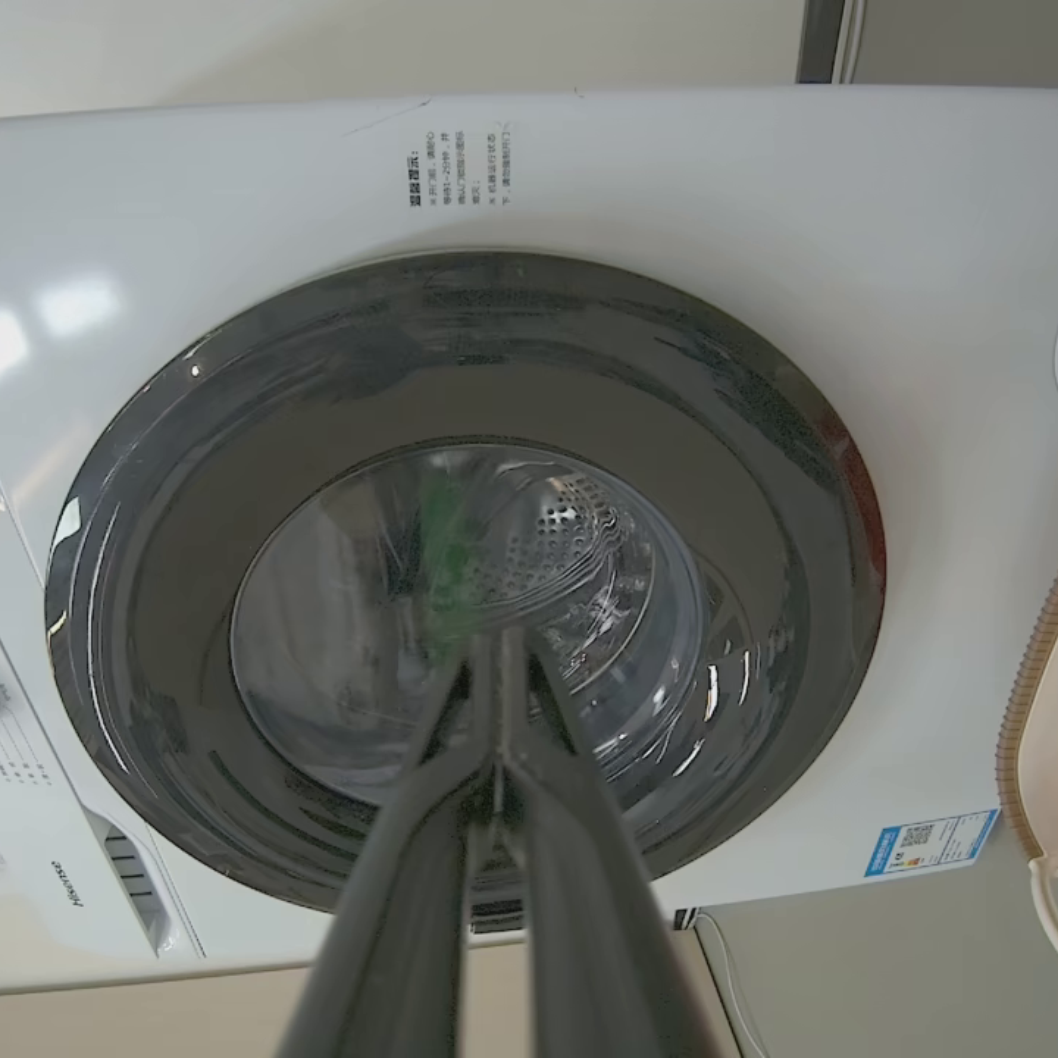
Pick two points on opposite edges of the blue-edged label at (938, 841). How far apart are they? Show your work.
Physical span ≈ 11.8 cm
Edges: (872, 853), (988, 833)
Apparent span = sqrt((988 - 872)^2 + (853 - 833)^2) = 118 px
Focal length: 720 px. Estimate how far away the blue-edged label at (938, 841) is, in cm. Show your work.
Distance = focal length * physical span / apparent span = 720 * 11.8 / 118 = 72.0 cm
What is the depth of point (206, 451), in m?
0.379
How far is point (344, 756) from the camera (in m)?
0.558
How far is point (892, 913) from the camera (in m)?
0.891
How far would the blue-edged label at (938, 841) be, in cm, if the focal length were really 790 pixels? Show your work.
Distance = focal length * physical span / apparent span = 790 * 11.8 / 118 = 79.0 cm
